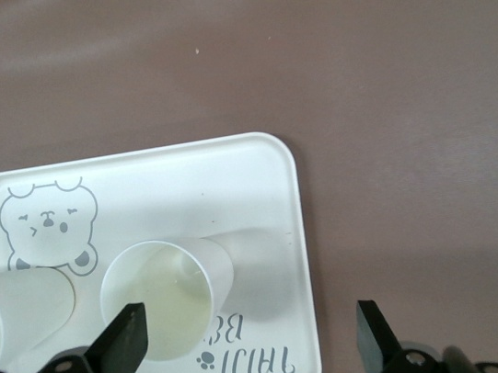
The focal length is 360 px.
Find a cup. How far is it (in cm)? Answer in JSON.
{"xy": [24, 304], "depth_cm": 26.3}
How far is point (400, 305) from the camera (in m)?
0.280
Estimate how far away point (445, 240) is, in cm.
27.7
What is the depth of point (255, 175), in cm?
30.0
